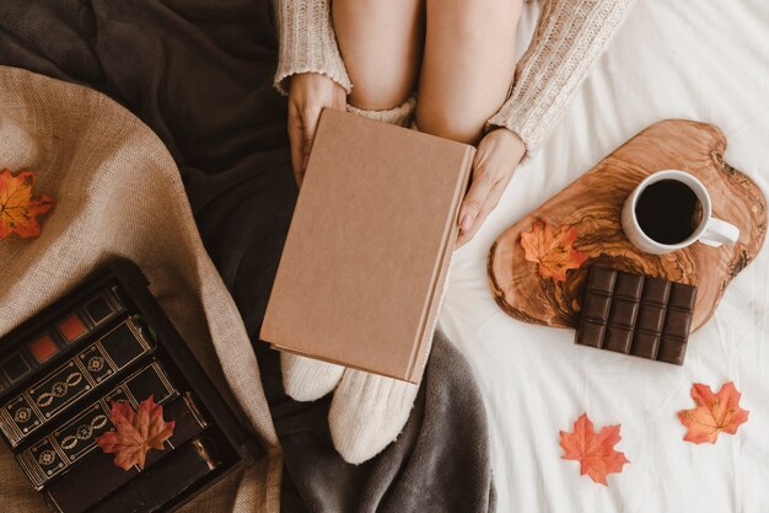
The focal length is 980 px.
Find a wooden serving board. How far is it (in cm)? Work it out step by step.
Location: (611, 238)
Edge pixels: (490, 284), (748, 178)
Span in the image = sqrt((748 - 490)^2 + (284 - 178)^2) = 279 px
Real span ≈ 31.6 cm
Distance from the camera = focal length * real span / span in the image = 980 * 31.6 / 279 = 111.0 cm
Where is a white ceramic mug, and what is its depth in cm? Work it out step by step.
Location: (700, 233)
Edge pixels: (622, 209), (738, 229)
Span in the image = sqrt((738 - 622)^2 + (229 - 209)^2) = 118 px
Real span ≈ 12.5 cm
Distance from the camera = focal length * real span / span in the image = 980 * 12.5 / 118 = 103.8 cm
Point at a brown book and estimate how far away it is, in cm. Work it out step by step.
Location: (369, 247)
Edge pixels: (339, 363), (398, 127)
Span in the image = sqrt((398 - 339)^2 + (363 - 127)^2) = 243 px
Real span ≈ 20.8 cm
Distance from the camera = focal length * real span / span in the image = 980 * 20.8 / 243 = 83.9 cm
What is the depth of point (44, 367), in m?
1.033
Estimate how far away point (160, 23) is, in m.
1.243
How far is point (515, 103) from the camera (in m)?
1.028
